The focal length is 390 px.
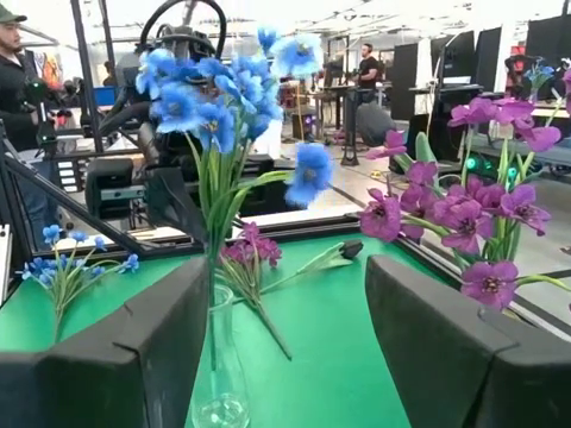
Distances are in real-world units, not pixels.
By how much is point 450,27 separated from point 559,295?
364.8cm

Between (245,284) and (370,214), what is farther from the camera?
(245,284)

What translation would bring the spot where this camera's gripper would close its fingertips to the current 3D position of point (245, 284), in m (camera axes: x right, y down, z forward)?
(-0.064, 0.096, 0.502)

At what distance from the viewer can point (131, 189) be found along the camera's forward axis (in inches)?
13.77

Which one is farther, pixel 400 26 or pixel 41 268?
pixel 400 26

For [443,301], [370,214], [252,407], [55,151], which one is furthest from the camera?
[55,151]

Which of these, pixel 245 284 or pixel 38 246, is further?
pixel 38 246

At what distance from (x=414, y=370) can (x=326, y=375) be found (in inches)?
15.47

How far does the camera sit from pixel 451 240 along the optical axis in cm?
25.8

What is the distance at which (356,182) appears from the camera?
4.18 metres

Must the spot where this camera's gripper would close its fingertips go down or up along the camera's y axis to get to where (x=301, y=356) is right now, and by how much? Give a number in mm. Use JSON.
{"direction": "down", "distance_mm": 157}

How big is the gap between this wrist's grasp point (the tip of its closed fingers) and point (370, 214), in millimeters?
152

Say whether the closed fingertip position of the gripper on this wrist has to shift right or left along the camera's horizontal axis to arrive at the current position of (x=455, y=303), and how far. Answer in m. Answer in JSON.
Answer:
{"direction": "right", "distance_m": 0.033}

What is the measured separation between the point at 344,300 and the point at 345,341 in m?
0.10

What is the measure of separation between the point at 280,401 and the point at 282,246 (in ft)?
1.32

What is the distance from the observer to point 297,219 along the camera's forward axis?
903mm

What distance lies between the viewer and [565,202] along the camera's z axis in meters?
3.41

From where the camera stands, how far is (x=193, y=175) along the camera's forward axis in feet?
1.13

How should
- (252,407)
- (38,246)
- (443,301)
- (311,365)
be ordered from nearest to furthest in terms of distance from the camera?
1. (443,301)
2. (252,407)
3. (311,365)
4. (38,246)

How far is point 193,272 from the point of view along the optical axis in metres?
0.09

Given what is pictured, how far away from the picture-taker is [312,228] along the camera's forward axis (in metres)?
0.84

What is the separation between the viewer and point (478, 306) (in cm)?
7.5

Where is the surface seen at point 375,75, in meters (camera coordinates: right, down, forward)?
(1.122, -1.759, 4.969)

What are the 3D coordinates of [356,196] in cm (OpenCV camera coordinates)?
(64.9, -16.3, 368.1)

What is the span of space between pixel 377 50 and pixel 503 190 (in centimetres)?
526.9

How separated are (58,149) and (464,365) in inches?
91.55

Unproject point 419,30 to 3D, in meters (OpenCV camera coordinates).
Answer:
(1.623, -2.253, 4.833)
